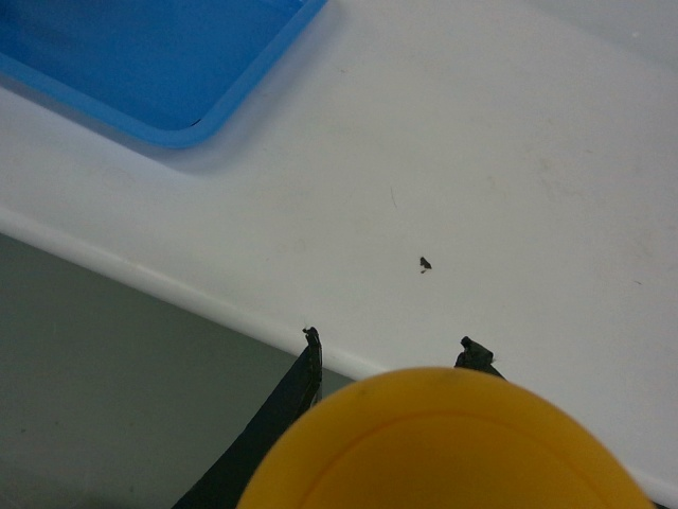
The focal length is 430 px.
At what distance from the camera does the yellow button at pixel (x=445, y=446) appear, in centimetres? about 6.0 centimetres
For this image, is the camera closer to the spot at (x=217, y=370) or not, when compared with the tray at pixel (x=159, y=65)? yes
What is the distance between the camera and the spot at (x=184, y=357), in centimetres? about 24.8 centimetres
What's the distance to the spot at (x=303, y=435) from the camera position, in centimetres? about 6.5 centimetres
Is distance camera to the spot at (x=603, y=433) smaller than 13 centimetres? no
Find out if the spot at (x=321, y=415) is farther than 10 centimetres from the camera no
